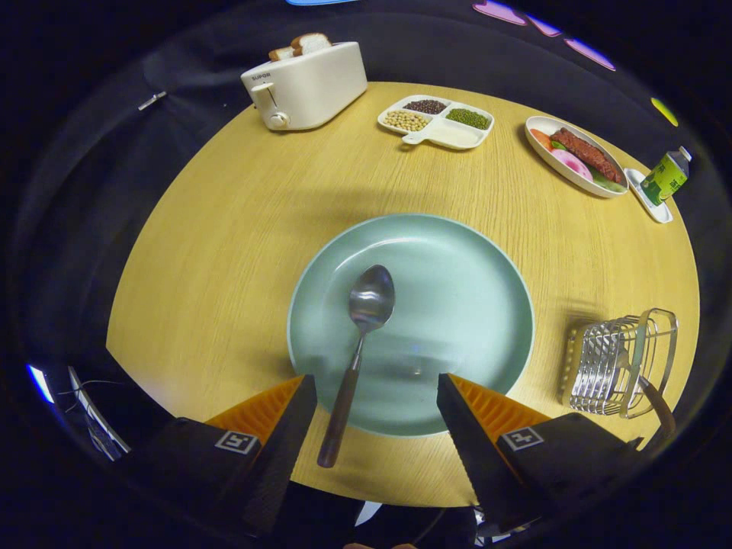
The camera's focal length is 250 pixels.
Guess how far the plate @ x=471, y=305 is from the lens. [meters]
approximately 0.201 m
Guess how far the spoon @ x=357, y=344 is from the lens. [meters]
approximately 0.198 m
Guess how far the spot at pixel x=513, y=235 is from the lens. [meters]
approximately 0.224 m
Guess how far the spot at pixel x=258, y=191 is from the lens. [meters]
approximately 0.292 m
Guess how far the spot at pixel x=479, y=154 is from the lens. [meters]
approximately 0.272 m
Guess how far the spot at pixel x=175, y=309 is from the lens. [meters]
approximately 0.250 m
